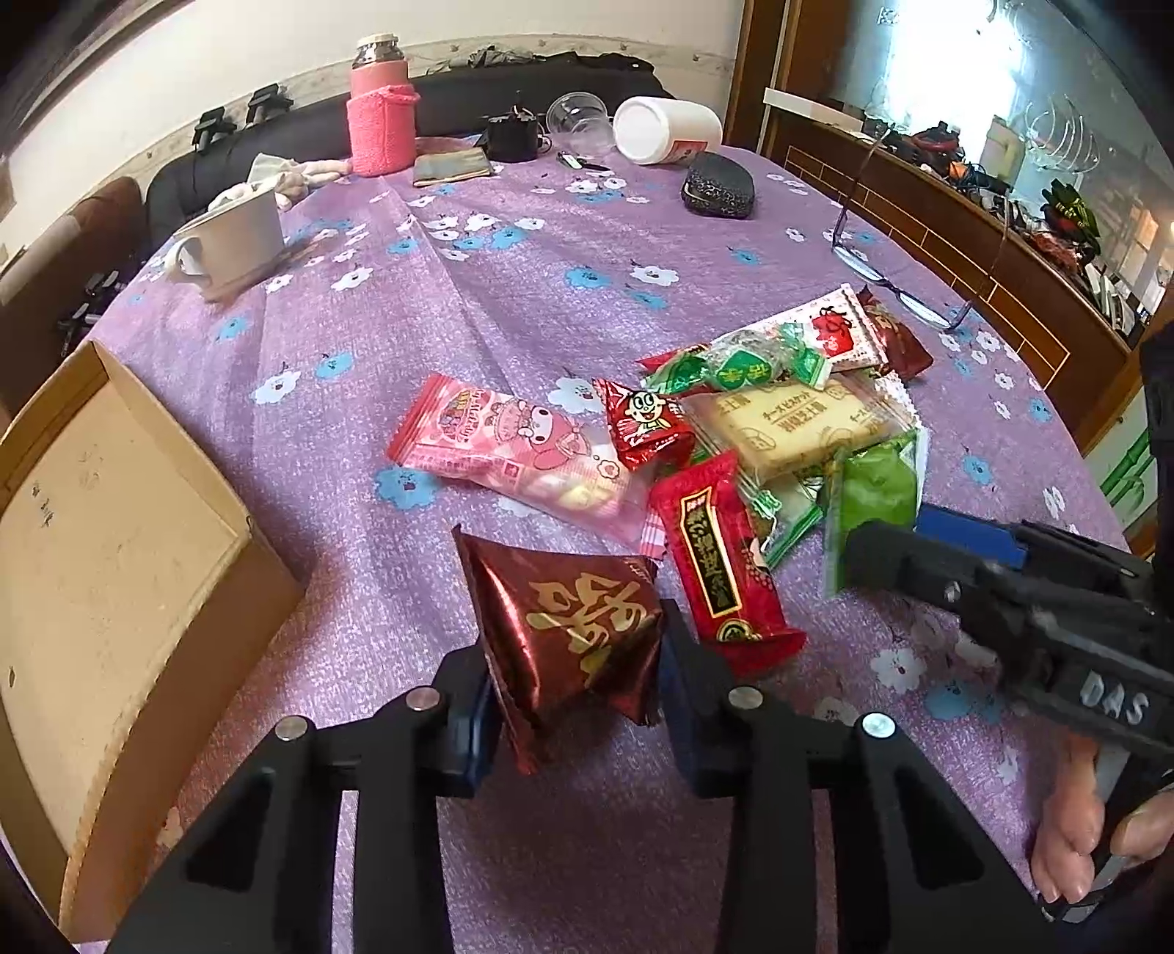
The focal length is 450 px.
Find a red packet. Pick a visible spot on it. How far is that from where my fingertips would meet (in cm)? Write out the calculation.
Where the fingertips would meet: at (583, 610), depth: about 13.1 cm
Red packet: at (727, 581), depth: about 11.7 cm
Ahead = object depth - fingertip depth = 11.7 - 13.1 = -1.4 cm
Right of the fingertips: about 3.9 cm
Down from the fingertips: about -1.1 cm
Straight-line distance = sqrt(ahead^2 + right^2 + down^2) = sqrt((-1.4)^2 + 3.9^2 + (-1.1)^2) = 4.3 cm
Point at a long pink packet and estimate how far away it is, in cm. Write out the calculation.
Position in the image: (527, 452)
Edges: (525, 502), (558, 411)
Size in the image = sqrt((558 - 525)^2 + (502 - 411)^2) = 97 px
Real size: about 3.2 cm
Distance = focal length * real size / size in the image = 450 * 3.2 / 97 = 14.8 cm
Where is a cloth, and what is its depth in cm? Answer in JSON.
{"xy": [532, 279], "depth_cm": 23.3}
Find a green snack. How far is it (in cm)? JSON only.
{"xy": [870, 485], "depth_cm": 13.0}
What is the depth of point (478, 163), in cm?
37.7
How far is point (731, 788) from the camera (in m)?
0.065
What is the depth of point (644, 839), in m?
0.093
